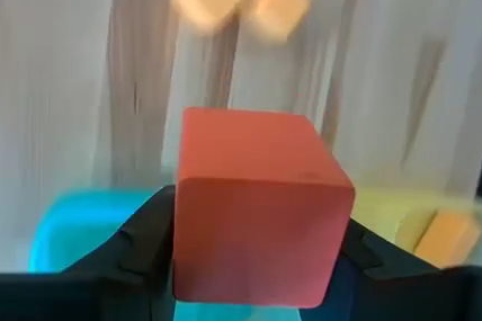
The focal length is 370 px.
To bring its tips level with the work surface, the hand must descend 14.3 centimeters.
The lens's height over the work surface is 23.5 centimeters.
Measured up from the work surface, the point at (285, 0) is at 3.0 centimeters.
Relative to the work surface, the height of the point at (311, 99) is 0.0 centimeters.
